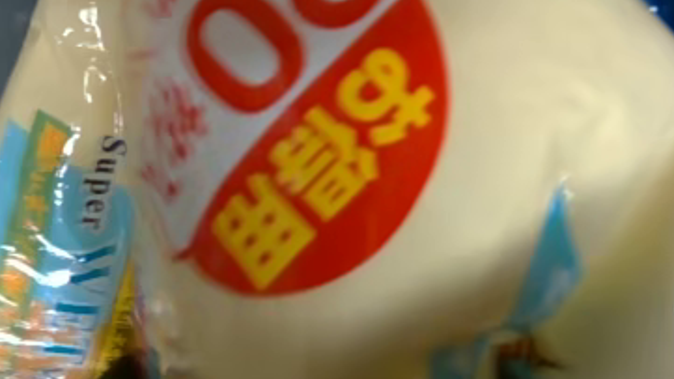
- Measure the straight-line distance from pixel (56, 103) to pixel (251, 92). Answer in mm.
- Approximately 31 millimetres.
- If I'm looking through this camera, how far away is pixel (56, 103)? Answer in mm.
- Approximately 80 millimetres.
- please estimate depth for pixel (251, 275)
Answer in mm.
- Approximately 69 millimetres.
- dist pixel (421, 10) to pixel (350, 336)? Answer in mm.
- Approximately 37 millimetres.
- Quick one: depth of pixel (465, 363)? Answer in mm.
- Approximately 74 millimetres.
